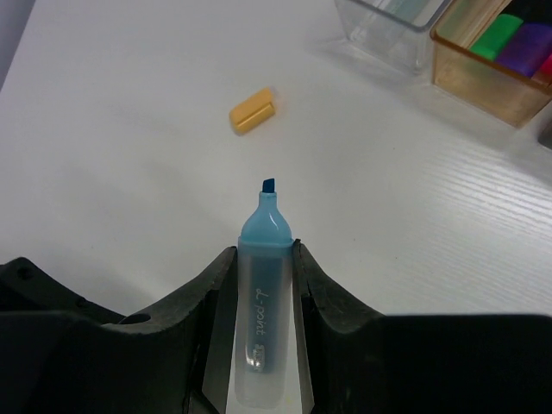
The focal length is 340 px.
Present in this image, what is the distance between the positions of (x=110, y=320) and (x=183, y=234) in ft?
0.400

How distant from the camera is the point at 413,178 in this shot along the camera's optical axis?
0.842 feet

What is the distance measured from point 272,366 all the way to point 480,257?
0.172 meters

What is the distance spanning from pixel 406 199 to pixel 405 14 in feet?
0.496

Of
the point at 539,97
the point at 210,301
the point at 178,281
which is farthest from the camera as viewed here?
the point at 178,281

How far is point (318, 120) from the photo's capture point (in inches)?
11.36

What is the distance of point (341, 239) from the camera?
10.63 inches

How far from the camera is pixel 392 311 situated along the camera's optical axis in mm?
250

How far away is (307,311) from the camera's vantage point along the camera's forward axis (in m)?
0.080

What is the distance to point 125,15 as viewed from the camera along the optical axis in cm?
38.4

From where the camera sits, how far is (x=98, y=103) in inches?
15.02

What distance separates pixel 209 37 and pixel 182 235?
0.198 m

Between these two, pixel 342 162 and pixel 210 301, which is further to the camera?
pixel 342 162

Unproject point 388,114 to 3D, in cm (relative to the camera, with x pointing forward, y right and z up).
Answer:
(26.9, 8.8, 7.5)

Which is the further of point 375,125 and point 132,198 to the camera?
point 132,198

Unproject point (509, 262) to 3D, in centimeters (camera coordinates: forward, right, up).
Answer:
(22.9, 15.7, -3.6)

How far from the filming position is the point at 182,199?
32.6 centimetres

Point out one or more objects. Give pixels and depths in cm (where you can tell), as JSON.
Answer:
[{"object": "orange cap", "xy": [253, 109], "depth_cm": 29.5}, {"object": "light-blue highlighter", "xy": [262, 302], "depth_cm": 14.0}, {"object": "tan-orange box", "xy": [496, 60]}]
